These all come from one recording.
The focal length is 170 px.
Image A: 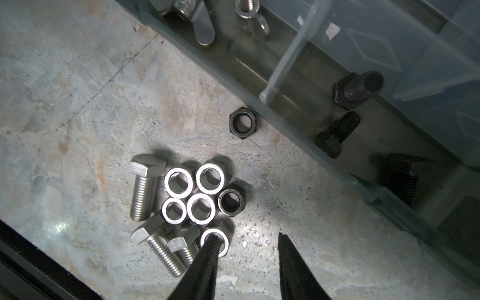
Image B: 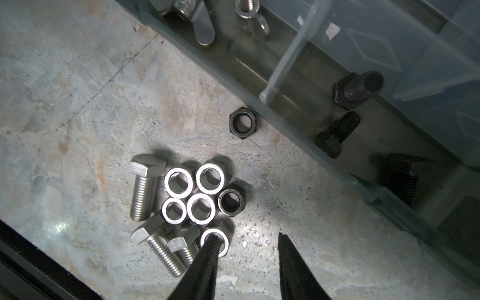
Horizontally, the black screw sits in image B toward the right.
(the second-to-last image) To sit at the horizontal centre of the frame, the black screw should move left.
